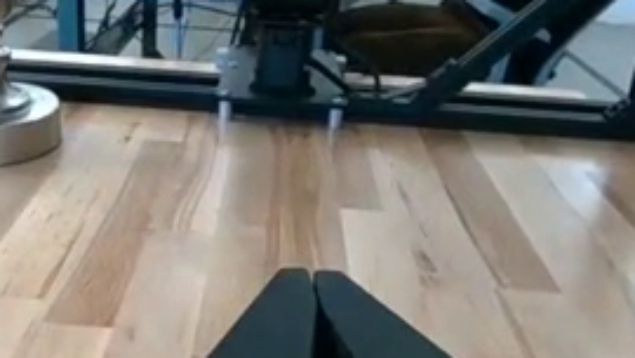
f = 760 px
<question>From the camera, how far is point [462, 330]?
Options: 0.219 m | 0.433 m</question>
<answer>0.433 m</answer>
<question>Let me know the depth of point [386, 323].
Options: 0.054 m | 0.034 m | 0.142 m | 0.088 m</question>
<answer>0.088 m</answer>
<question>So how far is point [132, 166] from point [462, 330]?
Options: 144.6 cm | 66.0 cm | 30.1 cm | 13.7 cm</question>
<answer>30.1 cm</answer>
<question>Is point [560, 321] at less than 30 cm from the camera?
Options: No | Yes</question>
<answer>No</answer>
